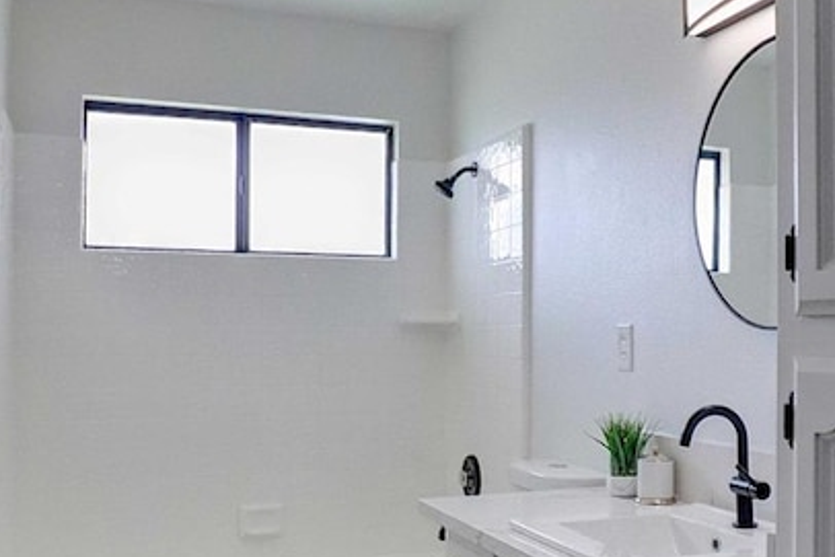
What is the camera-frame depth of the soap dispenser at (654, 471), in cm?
262.3
